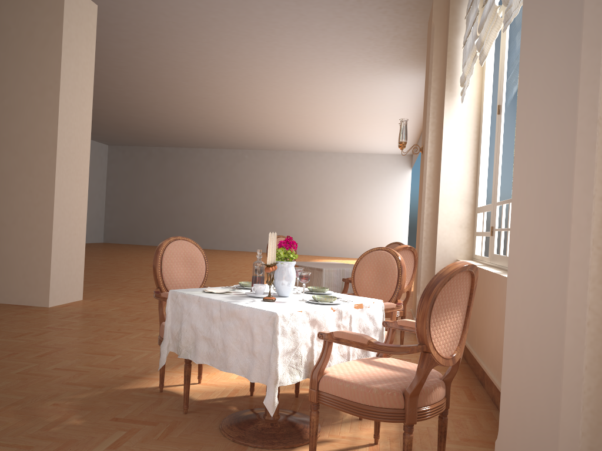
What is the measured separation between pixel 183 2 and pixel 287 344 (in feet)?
20.6

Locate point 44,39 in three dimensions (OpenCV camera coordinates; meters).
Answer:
(-2.84, -2.13, 5.77)

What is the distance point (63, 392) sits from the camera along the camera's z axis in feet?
9.88

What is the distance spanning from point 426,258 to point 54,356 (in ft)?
11.5

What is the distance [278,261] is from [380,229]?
57.1 feet

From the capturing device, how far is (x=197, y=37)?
8.39m

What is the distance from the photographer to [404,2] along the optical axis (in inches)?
264

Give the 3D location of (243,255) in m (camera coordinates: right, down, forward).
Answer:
(-1.98, 0.80, 17.86)

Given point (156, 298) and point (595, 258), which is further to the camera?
point (156, 298)

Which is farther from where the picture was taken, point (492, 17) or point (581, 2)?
point (492, 17)

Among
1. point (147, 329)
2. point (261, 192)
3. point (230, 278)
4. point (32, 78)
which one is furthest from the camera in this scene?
point (261, 192)

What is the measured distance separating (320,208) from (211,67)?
34.8 feet

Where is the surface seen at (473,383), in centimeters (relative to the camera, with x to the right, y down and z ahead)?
(121, 106, 366)

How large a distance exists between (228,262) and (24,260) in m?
8.43

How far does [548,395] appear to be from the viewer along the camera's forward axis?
3.92 feet

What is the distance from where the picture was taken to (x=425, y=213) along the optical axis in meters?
5.37

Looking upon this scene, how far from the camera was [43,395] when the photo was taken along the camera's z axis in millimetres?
2945

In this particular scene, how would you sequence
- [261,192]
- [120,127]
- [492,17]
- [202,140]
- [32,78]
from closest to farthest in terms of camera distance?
[492,17], [32,78], [120,127], [202,140], [261,192]

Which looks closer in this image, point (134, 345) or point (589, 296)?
point (589, 296)

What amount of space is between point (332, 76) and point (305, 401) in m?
8.09

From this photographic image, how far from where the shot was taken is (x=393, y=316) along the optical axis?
3.20 meters

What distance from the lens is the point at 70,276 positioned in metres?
6.12

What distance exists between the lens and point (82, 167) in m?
6.24
